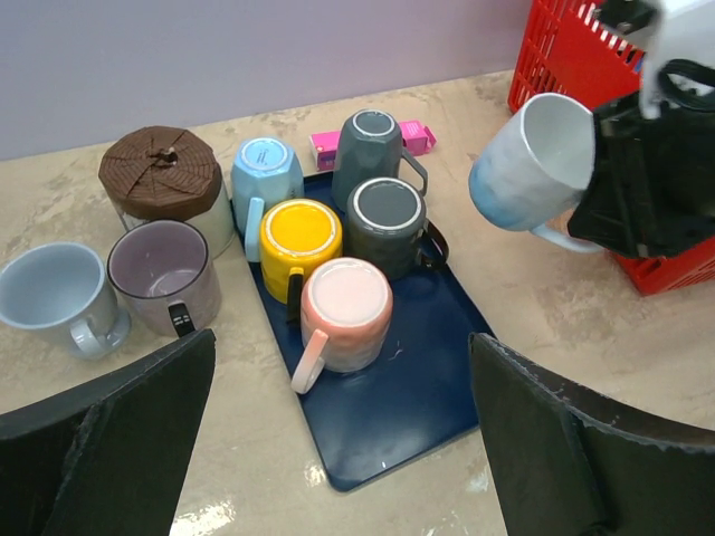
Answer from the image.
If the gripper pulled the white mug near x=532, y=172 sideways toward itself, which way would the white mug near x=532, y=172 slide, right or left, from the camera's view?
=> left
A horizontal scan of the image sees the lilac mug near x=160, y=265 before the white mug near x=532, y=172. At which edge, right or left, does the scan finish?
=> right
If the camera were rotated 180 degrees about its viewing axis, would the yellow mug near x=302, y=231 appear to the left of the gripper?
=> no
Which direction would be a mistaken instruction for sliding from the yellow mug near x=302, y=231 over to the lilac mug near x=160, y=265 in this image, left or right?
=> right
